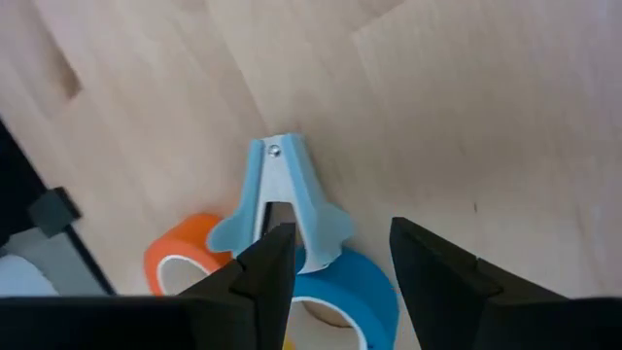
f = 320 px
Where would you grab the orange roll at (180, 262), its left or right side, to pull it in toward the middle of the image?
right
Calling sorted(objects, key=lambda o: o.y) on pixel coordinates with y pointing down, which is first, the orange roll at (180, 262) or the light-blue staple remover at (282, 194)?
the light-blue staple remover
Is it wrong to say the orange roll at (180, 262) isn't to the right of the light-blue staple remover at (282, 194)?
no
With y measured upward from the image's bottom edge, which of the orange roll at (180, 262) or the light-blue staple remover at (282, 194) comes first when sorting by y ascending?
the orange roll
